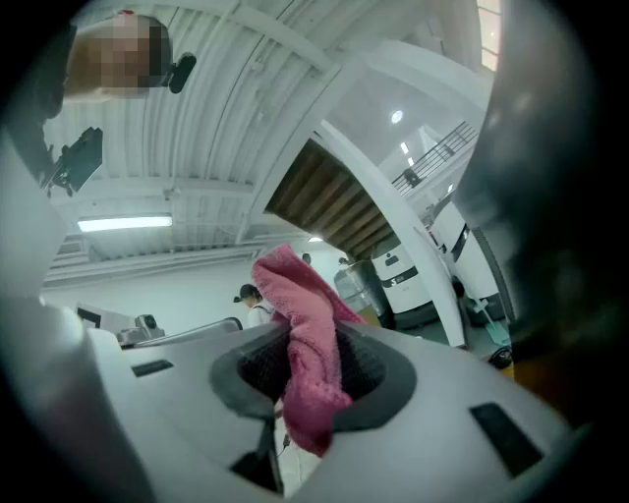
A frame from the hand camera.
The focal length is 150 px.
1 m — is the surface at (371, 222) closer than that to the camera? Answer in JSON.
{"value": false}
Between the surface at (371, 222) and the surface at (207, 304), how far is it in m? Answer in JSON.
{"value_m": 3.35}
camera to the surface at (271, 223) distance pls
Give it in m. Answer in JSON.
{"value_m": 2.72}
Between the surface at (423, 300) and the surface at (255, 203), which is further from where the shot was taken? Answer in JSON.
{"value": "surface at (255, 203)"}
